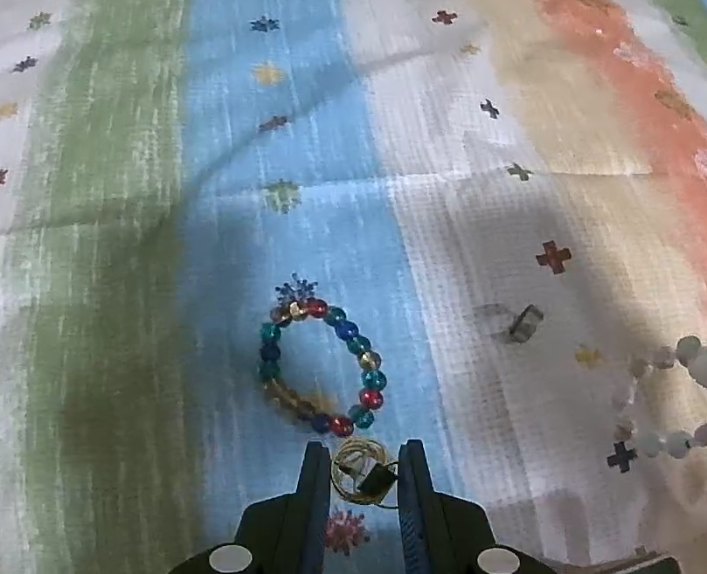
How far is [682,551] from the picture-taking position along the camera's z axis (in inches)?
8.25

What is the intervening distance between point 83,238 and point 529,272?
0.242 m

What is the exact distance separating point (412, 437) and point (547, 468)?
0.067 m

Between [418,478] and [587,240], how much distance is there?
24.0 cm

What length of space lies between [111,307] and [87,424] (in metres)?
0.060

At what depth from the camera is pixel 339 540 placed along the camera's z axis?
0.687 feet

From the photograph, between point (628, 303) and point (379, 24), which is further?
point (379, 24)

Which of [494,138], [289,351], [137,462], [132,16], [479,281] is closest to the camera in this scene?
[137,462]

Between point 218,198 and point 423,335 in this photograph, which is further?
point 218,198

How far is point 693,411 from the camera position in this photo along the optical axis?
249 mm

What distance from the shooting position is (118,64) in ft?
1.099

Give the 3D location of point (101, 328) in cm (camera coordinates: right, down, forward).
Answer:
(-12.4, 1.8, 24.3)

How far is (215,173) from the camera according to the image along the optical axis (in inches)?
11.59

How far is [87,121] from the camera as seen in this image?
1.009ft

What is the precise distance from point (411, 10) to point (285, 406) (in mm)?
325

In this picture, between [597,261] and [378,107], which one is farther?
[378,107]

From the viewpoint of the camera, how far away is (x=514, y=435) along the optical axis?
0.237 m

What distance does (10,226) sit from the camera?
0.264 metres

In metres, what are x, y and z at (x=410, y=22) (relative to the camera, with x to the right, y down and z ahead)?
(0.043, -0.207, 0.382)

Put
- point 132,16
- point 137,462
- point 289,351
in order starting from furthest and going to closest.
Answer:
point 132,16 → point 289,351 → point 137,462

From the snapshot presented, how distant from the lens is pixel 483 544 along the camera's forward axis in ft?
0.265

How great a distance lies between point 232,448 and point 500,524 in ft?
0.407

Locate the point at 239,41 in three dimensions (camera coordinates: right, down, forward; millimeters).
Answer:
(-82, -178, 354)
